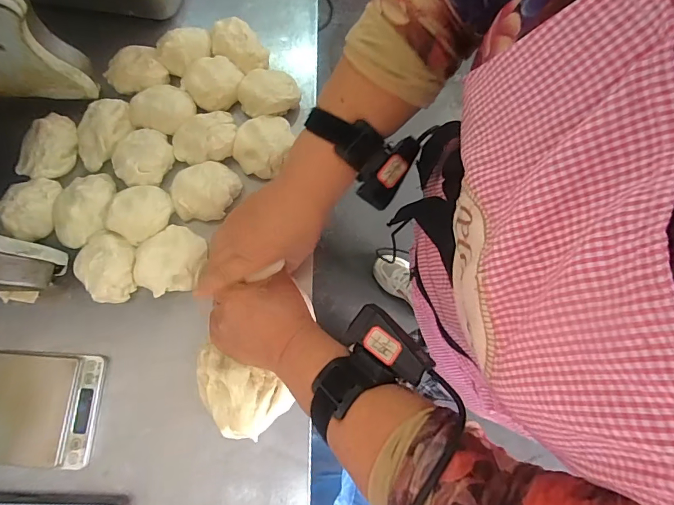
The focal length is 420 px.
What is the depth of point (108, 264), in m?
0.445
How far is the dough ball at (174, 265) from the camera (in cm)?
46.7
